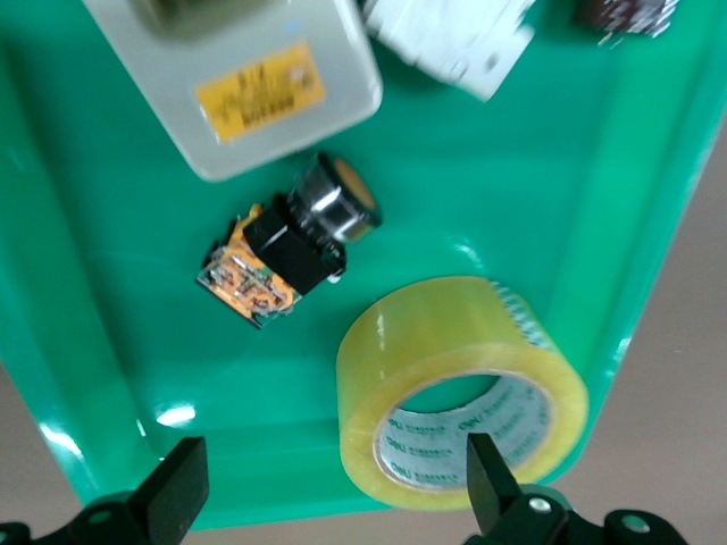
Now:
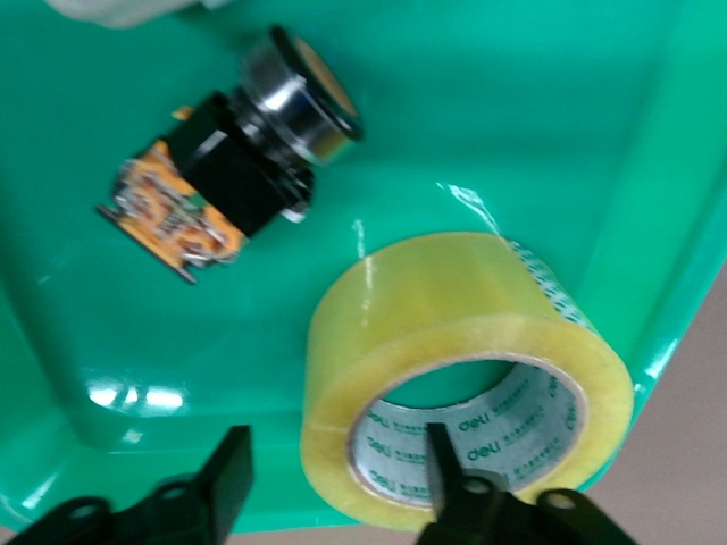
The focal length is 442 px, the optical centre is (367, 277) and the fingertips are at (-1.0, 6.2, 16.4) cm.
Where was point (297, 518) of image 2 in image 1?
[332, 506]
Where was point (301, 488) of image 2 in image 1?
[335, 483]
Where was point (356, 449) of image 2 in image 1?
[380, 447]
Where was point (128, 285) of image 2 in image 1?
[202, 328]
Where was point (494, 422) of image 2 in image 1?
[487, 421]
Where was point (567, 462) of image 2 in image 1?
[543, 450]
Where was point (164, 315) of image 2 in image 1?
[227, 349]
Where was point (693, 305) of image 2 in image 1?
[628, 326]
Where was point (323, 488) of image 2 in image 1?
[356, 477]
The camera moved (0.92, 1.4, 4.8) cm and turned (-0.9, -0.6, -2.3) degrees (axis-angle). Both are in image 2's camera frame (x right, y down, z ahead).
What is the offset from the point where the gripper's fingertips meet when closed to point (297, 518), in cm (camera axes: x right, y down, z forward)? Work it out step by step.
Match in image 1: (332, 506)
Lens distortion: small
Corrected for the turn = (332, 506) rotated by (0.9, 0.6, 2.3) degrees = (328, 496)
Parallax in x = 328 - 297 = 31 px
Pixels from centre = 328 - 367 = -39 px
Depth = (focal length × move right - pixels from centre × move ahead) / parallax = (442 × 0.92 - (-39) × 4.8) / 31 = (406.64 - (-187.2)) / 31 = 593.84 / 31 = 19.2 cm
Right of the camera = (x - centre x) × depth / focal length = (297 - 367) × 19.2 / 442 = -3.0 cm
Down from the camera = (y - centre y) × depth / focal length = (518 - 277) × 19.2 / 442 = 10.5 cm
Offset = (right, down, depth) - fingertips = (-3.0, 10.5, 19.2) - (-1.0, 6.2, 16.4) = (-2.0, 4.3, 2.8) cm
Would the fingertips close on that exact spot? no
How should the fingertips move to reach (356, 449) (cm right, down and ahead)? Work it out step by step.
Match in image 1: (380, 447)
Lens distortion: small
Corrected for the turn = (380, 447) rotated by (0.9, 0.6, 2.3) degrees = (378, 440)
Parallax in x = 378 - 356 = 22 px
Pixels from centre = 378 - 367 = 11 px
Depth = (focal length × move right - pixels from centre × move ahead) / parallax = (442 × 0.92 - 11 × 4.8) / 22 = (406.64 - 52.8) / 22 = 353.84 / 22 = 16.1 cm
Right of the camera = (x - centre x) × depth / focal length = (356 - 367) × 16.1 / 442 = -0.4 cm
Down from the camera = (y - centre y) × depth / focal length = (449 - 277) × 16.1 / 442 = 6.3 cm
Offset = (right, down, depth) - fingertips = (-0.4, 6.3, 16.1) - (-1.0, 6.2, 16.4) = (0.6, 0.1, -0.3) cm
Would the fingertips close on that exact spot? yes
